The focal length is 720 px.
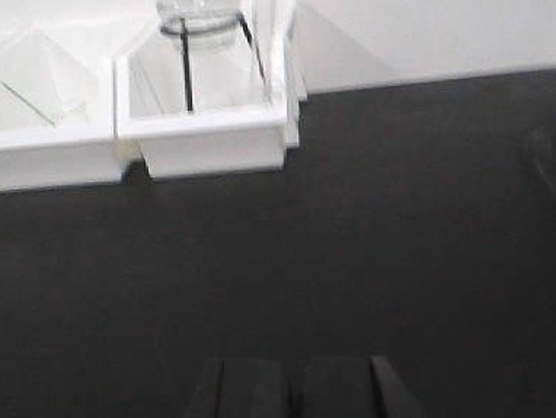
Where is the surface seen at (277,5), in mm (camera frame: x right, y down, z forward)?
(0, -222, 790)

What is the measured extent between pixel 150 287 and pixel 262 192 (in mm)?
152

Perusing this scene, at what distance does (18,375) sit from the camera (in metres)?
0.437

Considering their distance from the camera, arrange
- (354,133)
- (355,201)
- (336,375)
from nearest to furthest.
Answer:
1. (336,375)
2. (355,201)
3. (354,133)

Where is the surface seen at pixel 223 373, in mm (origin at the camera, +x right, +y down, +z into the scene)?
(-8, 25, 110)

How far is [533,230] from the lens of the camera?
0.500m

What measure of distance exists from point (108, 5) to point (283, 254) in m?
0.430

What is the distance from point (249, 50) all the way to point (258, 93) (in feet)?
0.145

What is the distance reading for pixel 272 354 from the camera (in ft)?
1.370

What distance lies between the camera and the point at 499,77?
790 millimetres

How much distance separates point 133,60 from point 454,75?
363mm

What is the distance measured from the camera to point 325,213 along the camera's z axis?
566 mm

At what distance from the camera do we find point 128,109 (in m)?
0.637

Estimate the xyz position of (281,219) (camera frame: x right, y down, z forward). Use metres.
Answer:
(0.003, 0.008, 0.569)

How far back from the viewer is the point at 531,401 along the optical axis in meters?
0.356

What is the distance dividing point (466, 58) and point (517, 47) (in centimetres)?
5.5

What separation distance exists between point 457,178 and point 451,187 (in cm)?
1.8

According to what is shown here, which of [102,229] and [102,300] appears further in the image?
[102,229]

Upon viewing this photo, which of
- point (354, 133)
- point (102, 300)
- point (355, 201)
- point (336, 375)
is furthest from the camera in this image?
point (354, 133)

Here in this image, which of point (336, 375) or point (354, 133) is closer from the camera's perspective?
point (336, 375)

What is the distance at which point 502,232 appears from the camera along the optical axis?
504 mm

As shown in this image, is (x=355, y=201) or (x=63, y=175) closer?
(x=355, y=201)

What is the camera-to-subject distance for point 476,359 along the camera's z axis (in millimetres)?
390
